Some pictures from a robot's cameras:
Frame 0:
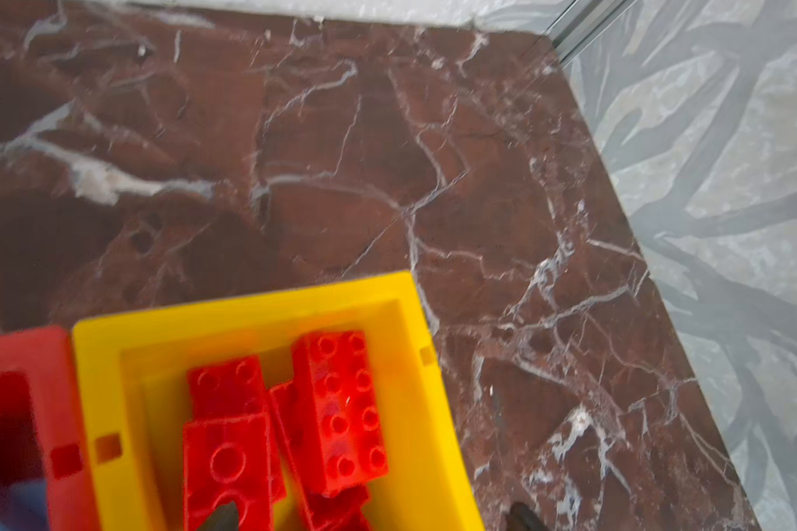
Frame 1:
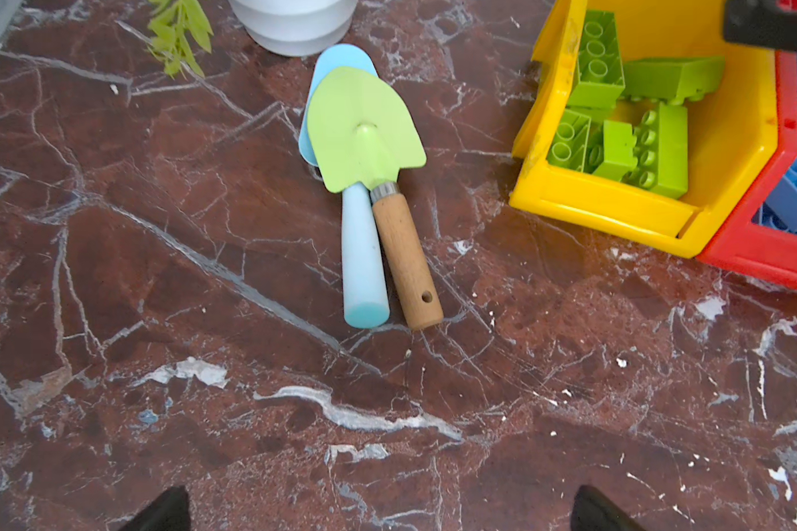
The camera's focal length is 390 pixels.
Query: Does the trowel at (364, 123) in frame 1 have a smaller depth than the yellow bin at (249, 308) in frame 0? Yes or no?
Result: no
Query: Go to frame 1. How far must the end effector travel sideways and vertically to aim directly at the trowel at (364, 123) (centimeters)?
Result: left by 0.6, up by 6.6
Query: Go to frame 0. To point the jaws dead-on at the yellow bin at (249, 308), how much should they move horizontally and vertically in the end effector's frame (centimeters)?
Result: left by 4.0, up by 2.5
